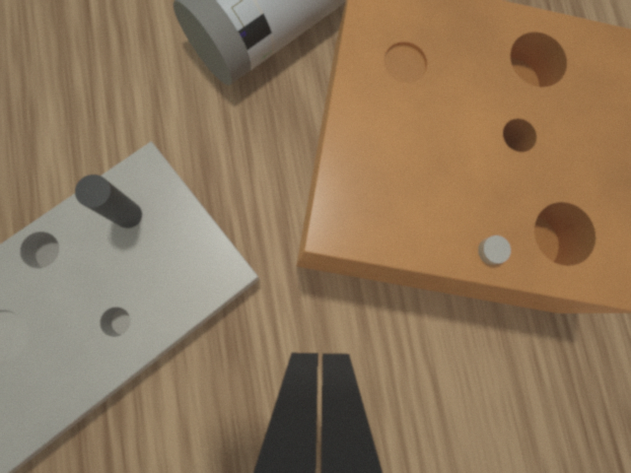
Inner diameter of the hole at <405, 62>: 2.3 centimetres
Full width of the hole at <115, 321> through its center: 1.6 centimetres
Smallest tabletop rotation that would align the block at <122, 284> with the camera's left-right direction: 39°
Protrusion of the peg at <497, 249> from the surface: 0.6 centimetres
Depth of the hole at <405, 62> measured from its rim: 0.3 centimetres
